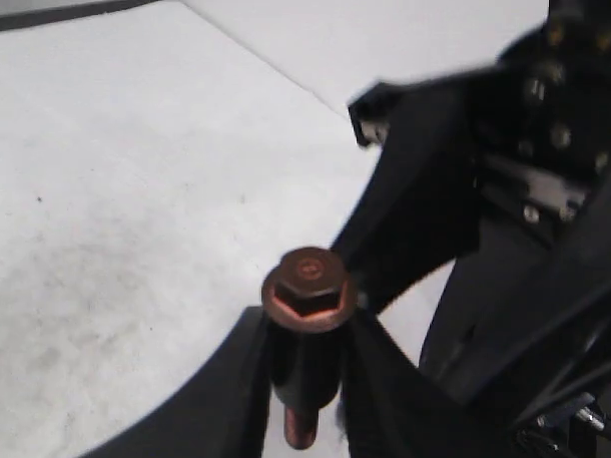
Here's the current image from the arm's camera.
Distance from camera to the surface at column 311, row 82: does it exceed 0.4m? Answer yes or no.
yes
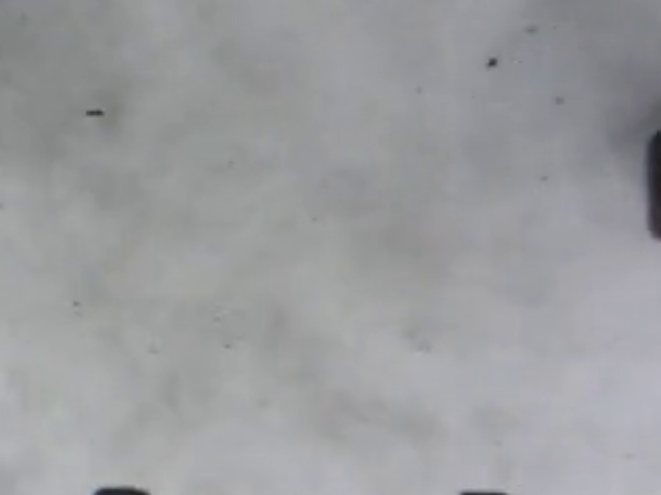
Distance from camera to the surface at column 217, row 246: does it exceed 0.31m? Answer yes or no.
no
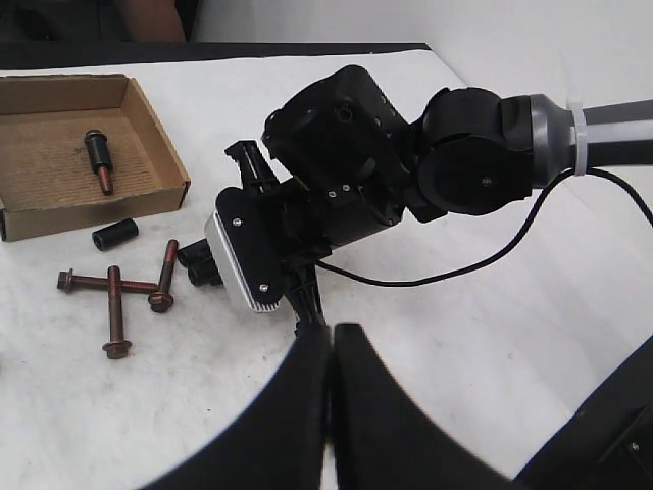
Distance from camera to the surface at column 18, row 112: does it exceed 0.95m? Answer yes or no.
no
